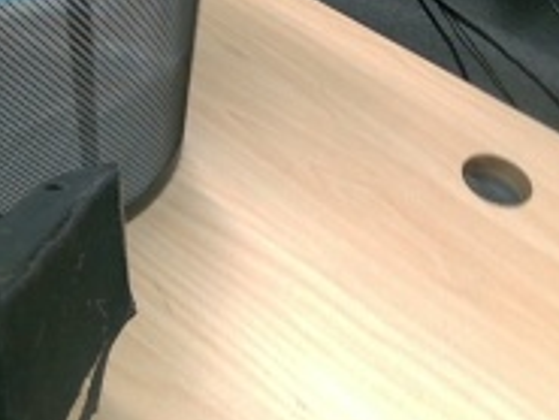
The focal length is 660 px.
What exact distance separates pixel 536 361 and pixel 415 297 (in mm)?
71

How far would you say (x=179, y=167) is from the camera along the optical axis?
16.26 inches

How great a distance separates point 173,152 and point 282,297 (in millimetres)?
108

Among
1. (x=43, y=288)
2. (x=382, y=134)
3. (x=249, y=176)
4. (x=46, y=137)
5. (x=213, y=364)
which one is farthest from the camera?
(x=382, y=134)

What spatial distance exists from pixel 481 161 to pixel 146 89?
0.253 meters

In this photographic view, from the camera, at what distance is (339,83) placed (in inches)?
19.40

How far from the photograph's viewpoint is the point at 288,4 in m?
0.559

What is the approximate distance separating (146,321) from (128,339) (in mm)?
13

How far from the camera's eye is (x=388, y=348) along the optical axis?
345mm

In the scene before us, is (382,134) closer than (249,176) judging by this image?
No

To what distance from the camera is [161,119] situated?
34.8 centimetres

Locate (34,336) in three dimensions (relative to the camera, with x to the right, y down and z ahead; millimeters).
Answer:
(-26, 13, 73)

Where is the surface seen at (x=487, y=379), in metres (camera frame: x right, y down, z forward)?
(0.108, 0.087, 0.341)

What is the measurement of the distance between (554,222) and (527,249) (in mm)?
36

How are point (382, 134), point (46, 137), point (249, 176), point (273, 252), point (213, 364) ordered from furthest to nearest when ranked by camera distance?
point (382, 134), point (249, 176), point (273, 252), point (213, 364), point (46, 137)

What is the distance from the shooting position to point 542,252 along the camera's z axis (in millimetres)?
403

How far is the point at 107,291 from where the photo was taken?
92 mm

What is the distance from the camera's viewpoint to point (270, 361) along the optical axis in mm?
333

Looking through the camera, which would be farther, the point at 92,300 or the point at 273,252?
the point at 273,252

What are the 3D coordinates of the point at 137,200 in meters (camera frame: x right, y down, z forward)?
(-0.079, -0.006, 0.373)

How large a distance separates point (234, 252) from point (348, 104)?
0.163 m

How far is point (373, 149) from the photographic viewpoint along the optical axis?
17.60 inches
